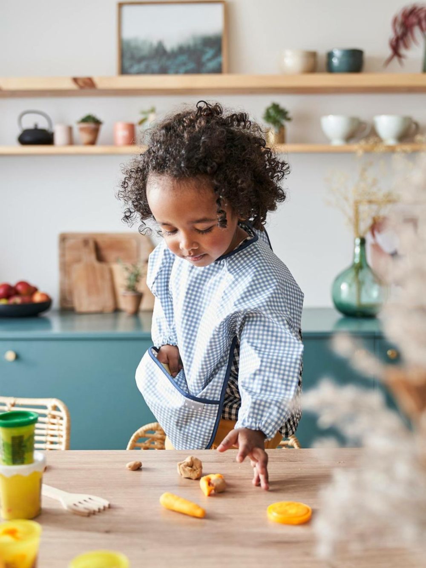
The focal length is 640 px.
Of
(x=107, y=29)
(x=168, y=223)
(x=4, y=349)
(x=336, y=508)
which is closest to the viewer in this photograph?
(x=336, y=508)

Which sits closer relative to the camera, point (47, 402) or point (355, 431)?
point (355, 431)

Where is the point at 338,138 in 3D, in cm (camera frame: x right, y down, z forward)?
(52, -60, 267)

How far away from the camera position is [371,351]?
7.64 feet

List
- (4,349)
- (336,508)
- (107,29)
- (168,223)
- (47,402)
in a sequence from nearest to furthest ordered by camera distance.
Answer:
(336,508) → (168,223) → (47,402) → (4,349) → (107,29)

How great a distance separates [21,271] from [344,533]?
2.68m

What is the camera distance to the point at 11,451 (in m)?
0.89

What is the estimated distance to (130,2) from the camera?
108 inches

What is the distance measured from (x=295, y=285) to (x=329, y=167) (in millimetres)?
1600

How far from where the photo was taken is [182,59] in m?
2.72

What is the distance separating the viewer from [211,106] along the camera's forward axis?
142 centimetres

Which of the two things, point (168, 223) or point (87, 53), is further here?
point (87, 53)

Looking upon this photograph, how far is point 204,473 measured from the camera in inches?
41.9

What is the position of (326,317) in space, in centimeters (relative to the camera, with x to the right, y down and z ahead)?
(46, 14, 260)

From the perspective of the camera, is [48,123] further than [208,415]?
Yes

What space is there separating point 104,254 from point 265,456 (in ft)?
6.45

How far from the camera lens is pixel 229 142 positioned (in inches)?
51.9

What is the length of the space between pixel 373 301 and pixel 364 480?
2.22 metres

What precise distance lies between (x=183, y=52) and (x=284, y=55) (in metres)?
0.43

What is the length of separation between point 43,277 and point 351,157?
1478 millimetres

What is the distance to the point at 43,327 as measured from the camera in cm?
244

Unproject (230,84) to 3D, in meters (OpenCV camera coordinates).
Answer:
(0.07, -0.80, 2.59)

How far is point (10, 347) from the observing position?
92.2 inches
